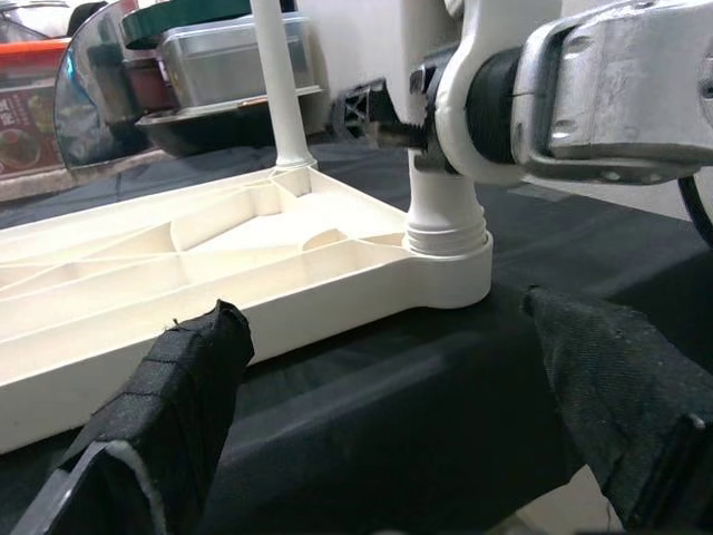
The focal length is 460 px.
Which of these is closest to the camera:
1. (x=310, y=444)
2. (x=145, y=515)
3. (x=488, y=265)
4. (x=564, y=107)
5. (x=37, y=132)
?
(x=145, y=515)

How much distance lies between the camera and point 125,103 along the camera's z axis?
1.13 metres

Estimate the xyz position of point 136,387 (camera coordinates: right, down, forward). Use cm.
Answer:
(-3.4, 1.8, 6.8)

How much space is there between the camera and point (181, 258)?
0.31m

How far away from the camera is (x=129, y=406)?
64mm

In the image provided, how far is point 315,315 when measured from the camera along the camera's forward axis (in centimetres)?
25.1

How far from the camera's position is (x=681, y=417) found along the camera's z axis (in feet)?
0.20

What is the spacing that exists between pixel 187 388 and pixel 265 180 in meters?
0.45

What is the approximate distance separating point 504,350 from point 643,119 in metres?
0.13

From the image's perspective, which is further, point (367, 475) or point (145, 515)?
point (367, 475)

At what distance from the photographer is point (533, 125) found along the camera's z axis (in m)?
0.15

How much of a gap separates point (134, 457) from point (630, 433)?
72mm

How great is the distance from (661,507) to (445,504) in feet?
0.59

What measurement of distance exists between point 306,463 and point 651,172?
16.9cm

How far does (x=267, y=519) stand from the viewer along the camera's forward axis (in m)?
0.19

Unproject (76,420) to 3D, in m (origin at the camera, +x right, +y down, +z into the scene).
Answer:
(-0.132, 0.071, 0.208)

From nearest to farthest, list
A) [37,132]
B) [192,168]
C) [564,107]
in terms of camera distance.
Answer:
[564,107], [192,168], [37,132]

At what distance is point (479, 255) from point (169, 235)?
0.28 metres

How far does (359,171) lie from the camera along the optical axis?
1.972ft

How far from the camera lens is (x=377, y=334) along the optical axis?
25.5cm

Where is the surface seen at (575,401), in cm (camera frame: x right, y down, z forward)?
(4.0, 2.5, 8.5)

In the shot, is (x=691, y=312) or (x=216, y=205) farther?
(x=216, y=205)

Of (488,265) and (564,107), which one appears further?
(488,265)
